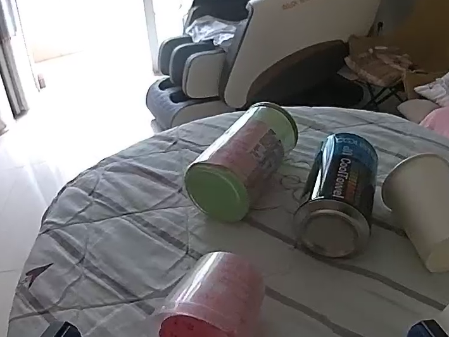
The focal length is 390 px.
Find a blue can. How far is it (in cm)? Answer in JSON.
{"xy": [336, 209], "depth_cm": 29.1}
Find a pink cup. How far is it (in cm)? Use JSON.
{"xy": [206, 324], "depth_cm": 21.3}
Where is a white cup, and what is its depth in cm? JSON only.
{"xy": [420, 192], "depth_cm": 30.2}
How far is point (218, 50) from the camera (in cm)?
168.9
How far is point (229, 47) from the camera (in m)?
1.635
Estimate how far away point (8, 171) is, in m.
1.801
